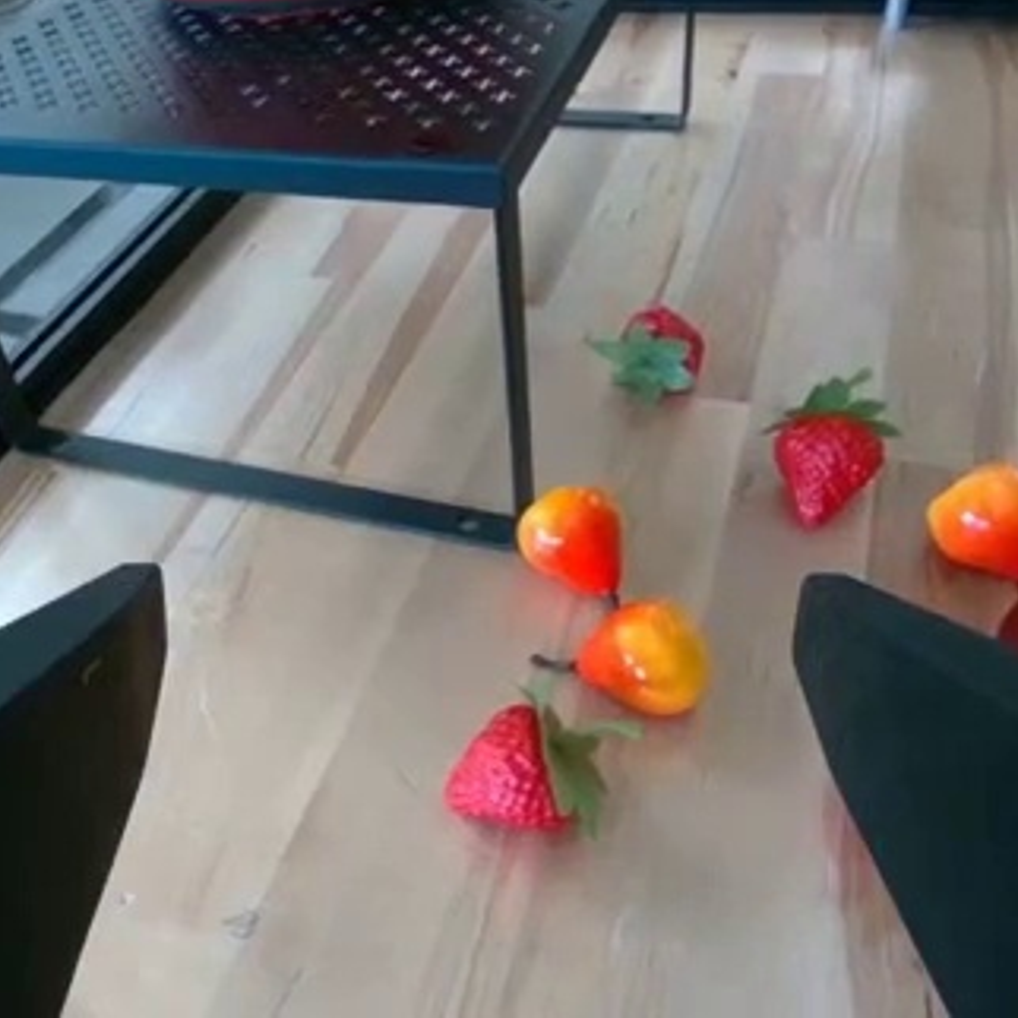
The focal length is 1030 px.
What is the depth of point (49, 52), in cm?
35.5
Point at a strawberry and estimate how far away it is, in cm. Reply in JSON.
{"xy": [829, 431], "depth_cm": 32.3}
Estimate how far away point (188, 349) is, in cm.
44.9
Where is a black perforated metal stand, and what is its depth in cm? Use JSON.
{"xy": [387, 99], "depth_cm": 29.0}
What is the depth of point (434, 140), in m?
0.267
